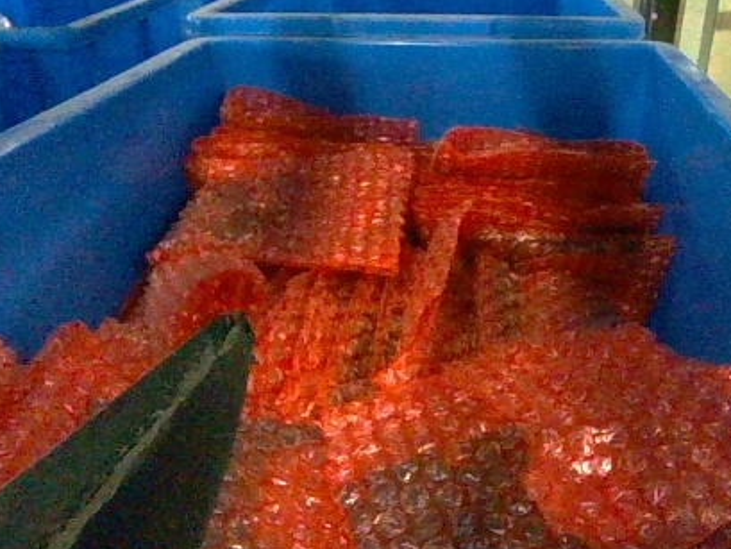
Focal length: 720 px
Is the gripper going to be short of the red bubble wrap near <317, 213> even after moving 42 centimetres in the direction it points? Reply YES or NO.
NO.

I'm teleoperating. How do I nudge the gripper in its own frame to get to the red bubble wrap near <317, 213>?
It's 0.098 metres left, 0.153 metres down and 0.259 metres forward in the gripper's frame.

